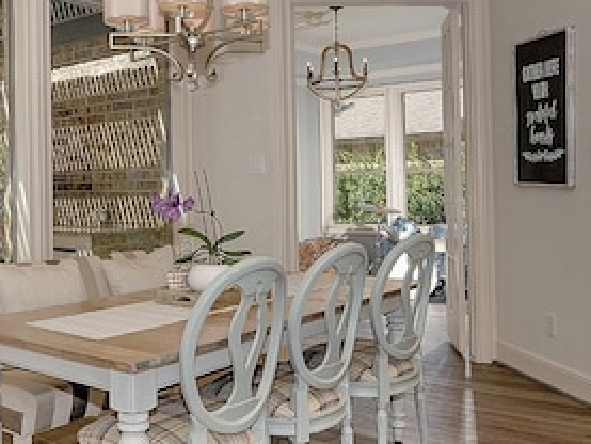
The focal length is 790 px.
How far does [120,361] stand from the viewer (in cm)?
190

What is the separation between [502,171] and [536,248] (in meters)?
0.57

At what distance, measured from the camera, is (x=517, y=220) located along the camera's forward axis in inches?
183

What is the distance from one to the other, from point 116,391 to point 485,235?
337cm

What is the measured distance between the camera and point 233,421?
6.78 ft

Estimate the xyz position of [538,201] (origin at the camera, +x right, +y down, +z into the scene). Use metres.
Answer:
(1.32, -0.11, 4.42)

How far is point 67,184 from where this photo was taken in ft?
14.1

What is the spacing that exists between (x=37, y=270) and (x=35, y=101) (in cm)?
132

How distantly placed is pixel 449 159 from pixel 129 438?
3.77m

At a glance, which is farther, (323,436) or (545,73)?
(545,73)

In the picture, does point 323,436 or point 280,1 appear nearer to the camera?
point 323,436

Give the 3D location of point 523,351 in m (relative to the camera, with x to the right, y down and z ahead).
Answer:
(1.30, 0.74, 4.58)

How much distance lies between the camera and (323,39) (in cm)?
869

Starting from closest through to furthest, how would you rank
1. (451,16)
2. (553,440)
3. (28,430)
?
(28,430)
(553,440)
(451,16)

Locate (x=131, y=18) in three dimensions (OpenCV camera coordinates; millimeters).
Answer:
(-548, -675, 2614)

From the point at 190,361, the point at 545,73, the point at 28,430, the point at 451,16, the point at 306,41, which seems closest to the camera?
the point at 190,361

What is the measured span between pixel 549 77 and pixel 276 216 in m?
1.67

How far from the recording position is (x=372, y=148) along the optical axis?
9183mm

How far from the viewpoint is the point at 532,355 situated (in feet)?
14.7

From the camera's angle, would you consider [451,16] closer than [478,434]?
No

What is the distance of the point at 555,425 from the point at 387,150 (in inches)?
223

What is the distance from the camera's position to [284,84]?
4.73 m

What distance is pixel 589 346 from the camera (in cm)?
398
